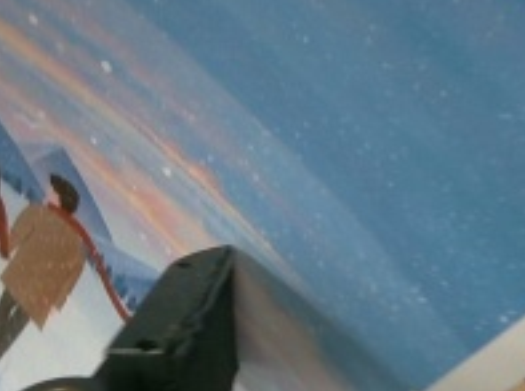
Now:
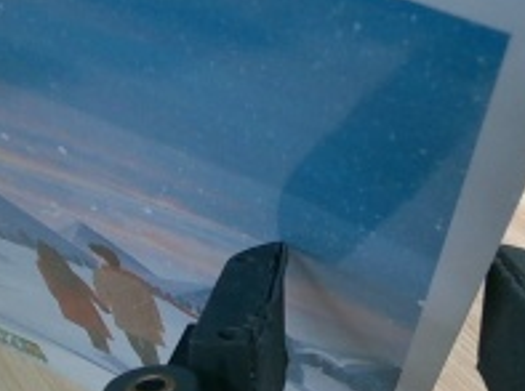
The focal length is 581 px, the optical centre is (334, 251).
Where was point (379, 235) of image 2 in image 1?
moved
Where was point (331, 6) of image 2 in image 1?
moved
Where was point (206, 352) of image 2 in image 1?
on the gripper
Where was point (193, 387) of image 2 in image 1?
on the gripper
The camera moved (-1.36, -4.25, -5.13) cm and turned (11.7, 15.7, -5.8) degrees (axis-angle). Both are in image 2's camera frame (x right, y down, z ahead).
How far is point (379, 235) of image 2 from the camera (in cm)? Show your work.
Match in image 1: it moved, so can't triangulate
Estimated depth ≈ 8.3 cm
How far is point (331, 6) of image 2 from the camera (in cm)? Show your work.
Match in image 1: it moved, so can't triangulate
Estimated depth ≈ 6.3 cm
